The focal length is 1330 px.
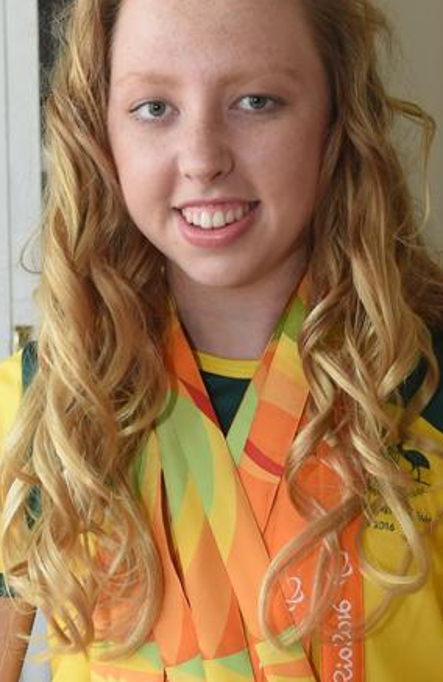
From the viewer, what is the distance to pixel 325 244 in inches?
47.4

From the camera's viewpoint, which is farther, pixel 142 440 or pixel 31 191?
pixel 31 191

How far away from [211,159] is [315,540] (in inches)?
12.7

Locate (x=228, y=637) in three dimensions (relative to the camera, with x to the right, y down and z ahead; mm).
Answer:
(6, 248, 1101)

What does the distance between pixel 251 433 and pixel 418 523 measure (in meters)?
0.16

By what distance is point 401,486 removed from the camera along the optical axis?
3.63 ft

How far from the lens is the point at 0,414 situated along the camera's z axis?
1194 millimetres

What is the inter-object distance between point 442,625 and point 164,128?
48 cm

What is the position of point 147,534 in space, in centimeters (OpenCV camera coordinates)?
(-6, 16, 113)

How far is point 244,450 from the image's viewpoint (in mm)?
1151

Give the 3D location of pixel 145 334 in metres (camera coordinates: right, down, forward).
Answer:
(-0.07, -0.01, 1.21)

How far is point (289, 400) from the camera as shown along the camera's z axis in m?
1.15

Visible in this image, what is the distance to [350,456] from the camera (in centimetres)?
113

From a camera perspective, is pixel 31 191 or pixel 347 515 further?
pixel 31 191

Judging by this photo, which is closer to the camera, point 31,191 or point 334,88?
point 334,88

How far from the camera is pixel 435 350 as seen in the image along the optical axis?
1211 mm

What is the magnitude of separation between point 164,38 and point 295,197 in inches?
6.7

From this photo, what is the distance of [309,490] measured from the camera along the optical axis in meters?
1.13

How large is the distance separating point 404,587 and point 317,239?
1.08 feet

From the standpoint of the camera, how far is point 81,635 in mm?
1122

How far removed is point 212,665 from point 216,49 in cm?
51
